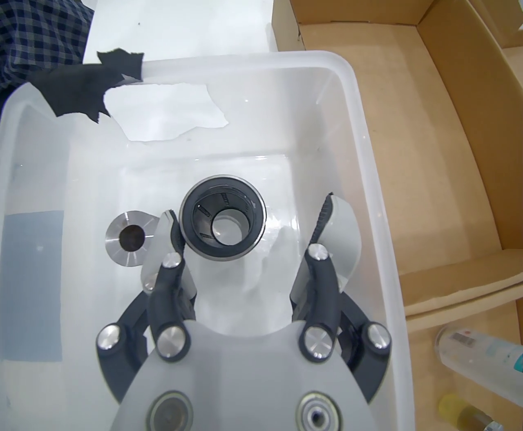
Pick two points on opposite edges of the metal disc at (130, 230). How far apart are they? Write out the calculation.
True size: about 3.7 cm
Endpoints: (118, 264), (138, 211)
Size in pixels = sqrt((138 - 118)^2 + (264 - 211)^2) = 57 px
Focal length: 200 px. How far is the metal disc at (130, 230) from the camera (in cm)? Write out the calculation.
Distance = focal length * true size / size in pixels = 200 * 3.7 / 57 = 13.0 cm
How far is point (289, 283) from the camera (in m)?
0.176
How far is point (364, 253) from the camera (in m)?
0.094
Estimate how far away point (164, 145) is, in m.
0.169
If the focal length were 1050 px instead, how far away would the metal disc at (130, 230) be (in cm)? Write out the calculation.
Distance = focal length * true size / size in pixels = 1050 * 3.7 / 57 = 68.2 cm
